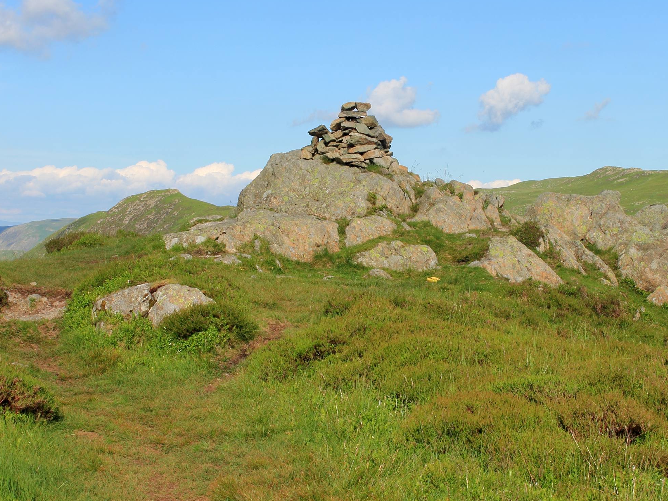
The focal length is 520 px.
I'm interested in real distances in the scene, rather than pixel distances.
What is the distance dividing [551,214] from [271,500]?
28850 millimetres

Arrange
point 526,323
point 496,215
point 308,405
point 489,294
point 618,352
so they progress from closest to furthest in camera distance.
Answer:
point 308,405
point 618,352
point 526,323
point 489,294
point 496,215

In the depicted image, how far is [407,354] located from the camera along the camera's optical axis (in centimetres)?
1110

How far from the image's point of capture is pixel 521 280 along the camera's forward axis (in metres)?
22.9

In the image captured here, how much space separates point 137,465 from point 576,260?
24965 millimetres

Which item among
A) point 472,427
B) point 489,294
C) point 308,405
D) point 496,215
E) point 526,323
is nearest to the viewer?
point 472,427

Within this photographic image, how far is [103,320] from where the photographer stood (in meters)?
14.1

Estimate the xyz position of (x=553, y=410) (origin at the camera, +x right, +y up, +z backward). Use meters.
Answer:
(3.33, -2.42, -8.07)

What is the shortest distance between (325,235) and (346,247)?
1.29 meters

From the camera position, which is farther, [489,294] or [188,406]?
[489,294]

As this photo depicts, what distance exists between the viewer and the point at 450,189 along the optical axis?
33947 millimetres

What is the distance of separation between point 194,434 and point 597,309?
16323mm

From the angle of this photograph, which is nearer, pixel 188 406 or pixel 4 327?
pixel 188 406

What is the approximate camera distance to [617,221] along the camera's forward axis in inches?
1161

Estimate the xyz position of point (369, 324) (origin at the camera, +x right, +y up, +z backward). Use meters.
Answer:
(0.89, -1.88, -13.31)

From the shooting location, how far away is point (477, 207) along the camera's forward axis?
3268cm

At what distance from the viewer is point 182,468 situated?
7558 mm

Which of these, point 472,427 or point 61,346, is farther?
point 61,346

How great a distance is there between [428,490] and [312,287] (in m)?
14.2

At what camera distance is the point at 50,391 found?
9321 millimetres

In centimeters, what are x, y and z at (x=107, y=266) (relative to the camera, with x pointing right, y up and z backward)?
(-767, -56, -1734)

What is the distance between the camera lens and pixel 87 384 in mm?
11022

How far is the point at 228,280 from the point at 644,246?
21761 mm
